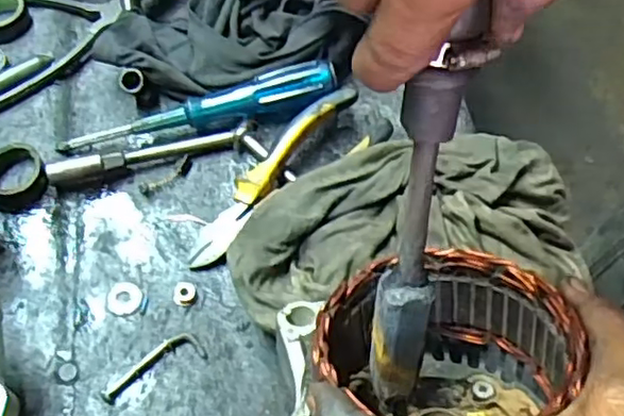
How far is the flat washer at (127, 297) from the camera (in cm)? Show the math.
Endpoints: (106, 299), (143, 299)
Actual span ≈ 2.3 cm
Apparent span = 143 − 106 = 37 px
Focal length ≈ 670 px
Depth = focal length × actual span ÷ apparent span = 670 × 2.3 ÷ 37 = 41.6 cm
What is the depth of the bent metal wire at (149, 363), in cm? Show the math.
Endpoints: (100, 394), (203, 346)
Actual span ≈ 6.5 cm
Apparent span = √((203 − 100)² + (394 − 346)²) = 114 px
Depth = focal length × actual span ÷ apparent span = 670 × 6.5 ÷ 114 = 38.2 cm
